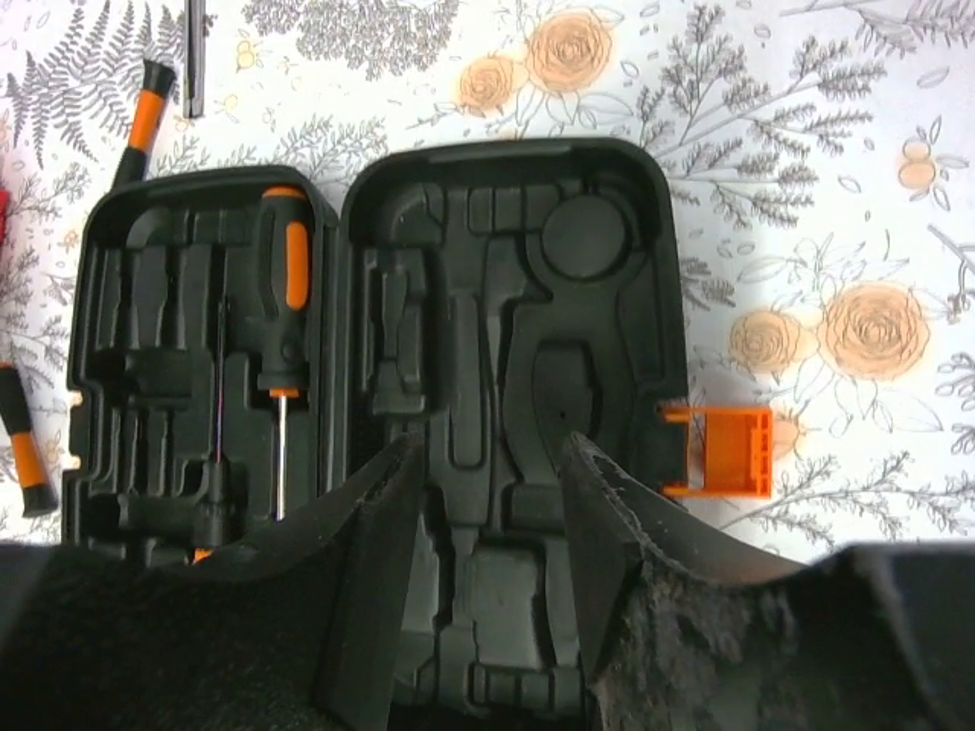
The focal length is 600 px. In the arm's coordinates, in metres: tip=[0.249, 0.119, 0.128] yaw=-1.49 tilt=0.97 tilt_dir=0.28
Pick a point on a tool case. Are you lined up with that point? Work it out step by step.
Tool case: pixel (495, 316)
Where the gripper would land, going straight down: (569, 431)
Error right in the picture ≈ -0.028 m
Error up in the picture ≈ 0.050 m
Picture right, in the arm's axes = (cos(yaw), sin(yaw)) = (cos(-1.49), sin(-1.49)) = (0.081, -0.997)
Picture up, in the arm's axes = (-sin(yaw), cos(yaw)) = (0.997, 0.081)
Move = error right × picture right + error up × picture up = -0.028 × (0.081, -0.997) + 0.050 × (0.997, 0.081) = (0.048, 0.032) m
Goal = tip + move = (0.249, 0.119) + (0.048, 0.032) = (0.297, 0.151) m
Length of the move = √(0.048² + 0.032²) = 0.058 m
Lined up (within 0.02 m)? 0.058 ≥ 0.02, so no
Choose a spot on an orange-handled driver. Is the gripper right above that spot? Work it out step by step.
Orange-handled driver: pixel (35, 488)
Where the gripper would land, going straight down: (569, 431)
Error right in the picture ≈ -0.303 m
Error up in the picture ≈ -0.033 m
Picture right, in the arm's axes = (cos(yaw), sin(yaw)) = (cos(-1.49), sin(-1.49)) = (0.081, -0.997)
Picture up, in the arm's axes = (-sin(yaw), cos(yaw)) = (0.997, 0.081)
Move = error right × picture right + error up × picture up = -0.303 × (0.081, -0.997) + (-0.033) × (0.997, 0.081) = (-0.057, 0.299) m
Goal = tip + move = (0.249, 0.119) + (-0.057, 0.299) = (0.192, 0.418) m
Length of the move = √((-0.057)² + 0.299²) = 0.304 m
Lined up (within 0.02 m)? 0.304 ≥ 0.02, so no
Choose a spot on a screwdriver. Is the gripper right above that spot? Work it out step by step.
Screwdriver: pixel (282, 227)
Where the gripper would land, going straight down: (569, 431)
Error right in the picture ≈ -0.124 m
Error up in the picture ≈ 0.093 m
Picture right, in the arm's axes = (cos(yaw), sin(yaw)) = (cos(-1.49), sin(-1.49)) = (0.081, -0.997)
Picture up, in the arm's axes = (-sin(yaw), cos(yaw)) = (0.997, 0.081)
Move = error right × picture right + error up × picture up = -0.124 × (0.081, -0.997) + 0.093 × (0.997, 0.081) = (0.083, 0.131) m
Goal = tip + move = (0.249, 0.119) + (0.083, 0.131) = (0.332, 0.250) m
Length of the move = √(0.083² + 0.131²) = 0.155 m
Lined up (within 0.02 m)? 0.155 ≥ 0.02, so no
